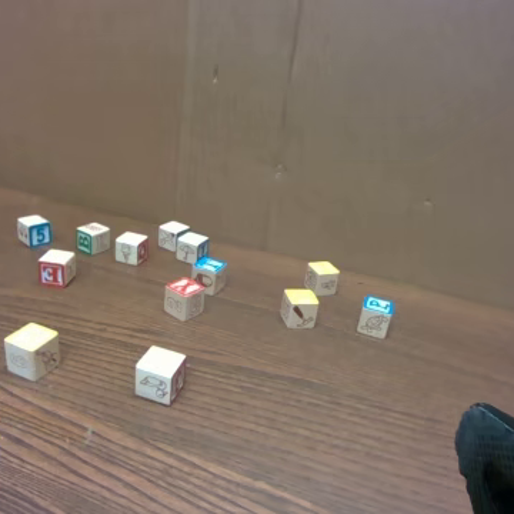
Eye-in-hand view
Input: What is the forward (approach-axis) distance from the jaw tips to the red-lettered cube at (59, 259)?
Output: 37.9 centimetres
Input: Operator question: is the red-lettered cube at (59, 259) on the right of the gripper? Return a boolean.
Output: false
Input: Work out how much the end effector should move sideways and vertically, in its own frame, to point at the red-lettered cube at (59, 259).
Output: 19.5 centimetres to the left, then 14.0 centimetres down
